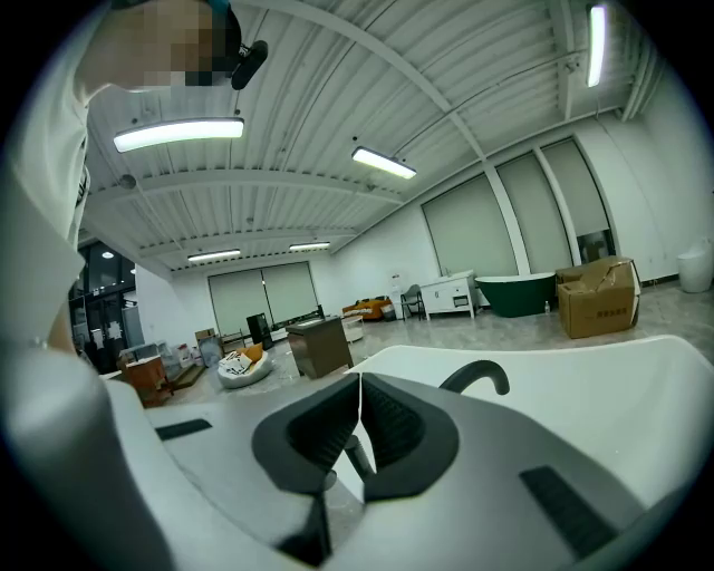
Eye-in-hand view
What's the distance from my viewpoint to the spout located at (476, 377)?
approx. 0.18 m
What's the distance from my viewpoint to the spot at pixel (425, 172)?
approx. 2.88 m
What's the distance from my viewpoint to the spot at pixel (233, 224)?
approx. 2.86 m
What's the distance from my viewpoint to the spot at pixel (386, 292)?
approx. 4.93 m
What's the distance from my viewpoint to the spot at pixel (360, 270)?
approx. 5.63 m
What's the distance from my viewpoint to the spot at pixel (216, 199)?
approx. 2.02 m
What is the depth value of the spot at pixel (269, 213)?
approx. 2.98 m
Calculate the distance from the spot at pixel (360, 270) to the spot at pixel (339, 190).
approx. 3.24 m
